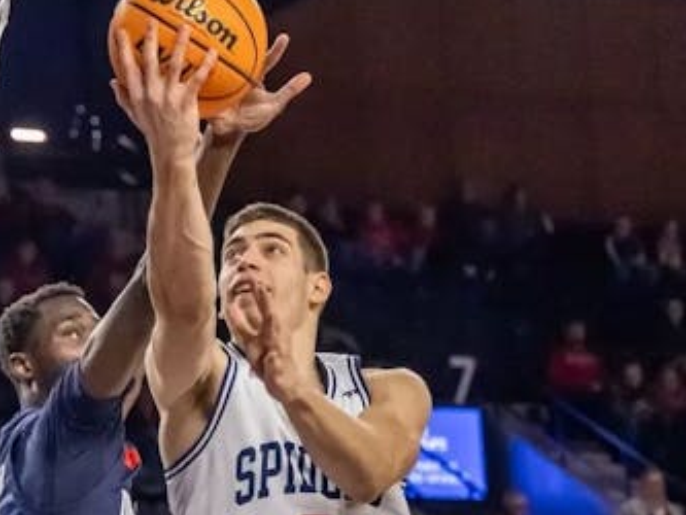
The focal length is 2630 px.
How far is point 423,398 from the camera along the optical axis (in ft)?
19.4

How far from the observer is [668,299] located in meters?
20.8

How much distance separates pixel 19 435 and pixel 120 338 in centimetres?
55

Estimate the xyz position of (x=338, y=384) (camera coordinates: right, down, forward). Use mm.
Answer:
(-9, 284, 5881)

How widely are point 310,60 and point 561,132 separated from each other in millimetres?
2360

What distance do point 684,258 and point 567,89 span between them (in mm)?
2165

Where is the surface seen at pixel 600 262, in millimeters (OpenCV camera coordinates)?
(2129, 44, 21776)

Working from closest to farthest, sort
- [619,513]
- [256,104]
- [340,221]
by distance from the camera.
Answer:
[256,104], [619,513], [340,221]

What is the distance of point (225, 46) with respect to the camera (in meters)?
5.28

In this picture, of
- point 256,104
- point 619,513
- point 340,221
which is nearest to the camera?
point 256,104

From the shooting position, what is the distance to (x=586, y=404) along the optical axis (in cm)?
2007

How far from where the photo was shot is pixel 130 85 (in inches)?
201

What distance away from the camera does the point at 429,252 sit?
21146mm

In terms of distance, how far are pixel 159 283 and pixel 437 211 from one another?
16.9 meters

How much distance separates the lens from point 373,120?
74.2ft

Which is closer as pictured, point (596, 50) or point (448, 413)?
point (448, 413)

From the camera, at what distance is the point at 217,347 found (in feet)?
19.4

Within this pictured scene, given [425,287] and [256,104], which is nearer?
[256,104]

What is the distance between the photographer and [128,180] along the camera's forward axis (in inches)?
833

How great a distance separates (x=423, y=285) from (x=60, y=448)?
48.9 ft

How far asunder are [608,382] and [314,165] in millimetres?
3589

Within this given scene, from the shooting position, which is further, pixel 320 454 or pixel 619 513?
pixel 619 513

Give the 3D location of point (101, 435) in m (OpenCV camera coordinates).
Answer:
(-0.51, 0.38, 5.59)
